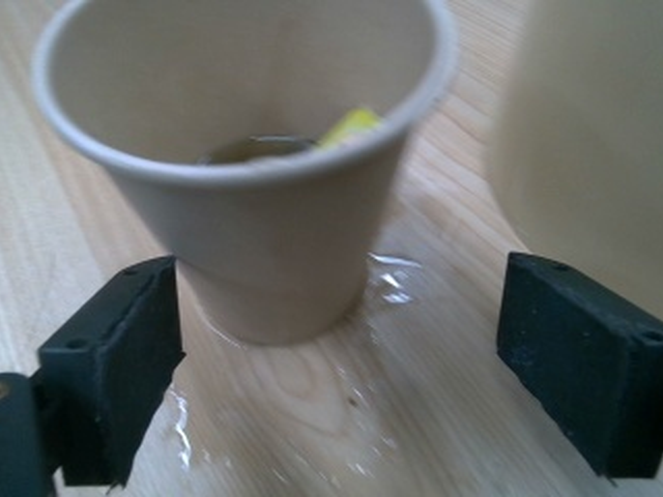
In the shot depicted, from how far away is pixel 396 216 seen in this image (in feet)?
0.529

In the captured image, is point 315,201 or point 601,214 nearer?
point 315,201

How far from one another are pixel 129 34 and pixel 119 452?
0.080 meters

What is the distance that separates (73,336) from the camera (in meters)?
0.062

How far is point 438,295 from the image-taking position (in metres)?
0.144

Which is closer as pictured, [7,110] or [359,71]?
[359,71]

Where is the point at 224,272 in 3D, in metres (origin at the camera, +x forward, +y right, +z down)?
(0.090, -0.022, 0.005)

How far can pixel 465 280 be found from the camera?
0.147 metres

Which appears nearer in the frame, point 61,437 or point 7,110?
point 61,437

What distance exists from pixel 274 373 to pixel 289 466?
2.5cm

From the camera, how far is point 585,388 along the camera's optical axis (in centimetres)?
7.4

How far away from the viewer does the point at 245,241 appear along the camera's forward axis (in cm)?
7.7

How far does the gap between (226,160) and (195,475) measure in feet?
0.281

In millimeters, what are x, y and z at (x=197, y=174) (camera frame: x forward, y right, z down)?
(60, -18, -10)

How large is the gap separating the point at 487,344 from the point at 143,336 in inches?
3.93

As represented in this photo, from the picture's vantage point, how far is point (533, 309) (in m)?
0.087

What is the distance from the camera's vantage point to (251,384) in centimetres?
12.7

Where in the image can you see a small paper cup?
(251, 156)
